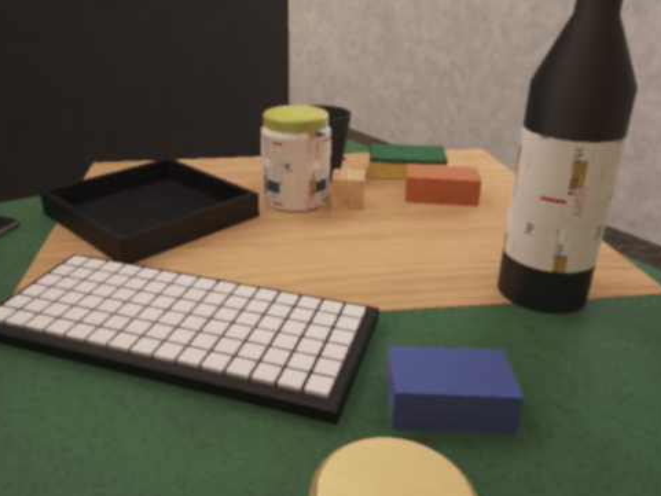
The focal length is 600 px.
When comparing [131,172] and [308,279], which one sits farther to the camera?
[131,172]

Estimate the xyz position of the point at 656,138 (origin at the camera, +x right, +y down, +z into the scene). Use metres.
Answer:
(1.357, -0.462, 2.582)

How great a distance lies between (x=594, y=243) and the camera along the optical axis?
19.66 inches

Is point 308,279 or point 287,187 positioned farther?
point 287,187

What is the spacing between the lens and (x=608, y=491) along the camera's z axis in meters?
0.36

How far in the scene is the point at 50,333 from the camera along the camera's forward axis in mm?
447

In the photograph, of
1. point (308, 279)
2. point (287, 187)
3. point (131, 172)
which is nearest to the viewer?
point (308, 279)

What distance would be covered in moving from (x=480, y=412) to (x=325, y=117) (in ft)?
1.29

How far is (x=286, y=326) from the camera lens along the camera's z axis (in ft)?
1.52

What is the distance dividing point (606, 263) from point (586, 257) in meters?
0.12

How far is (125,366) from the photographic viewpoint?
425mm

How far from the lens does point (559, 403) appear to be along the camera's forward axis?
0.42 meters

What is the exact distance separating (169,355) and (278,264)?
0.18 metres

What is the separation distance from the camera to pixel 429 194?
28.74 inches

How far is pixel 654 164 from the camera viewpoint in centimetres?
261.5

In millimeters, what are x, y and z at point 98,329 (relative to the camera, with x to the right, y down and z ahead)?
(-178, 62, 451)

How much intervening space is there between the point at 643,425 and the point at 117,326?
1.229 feet
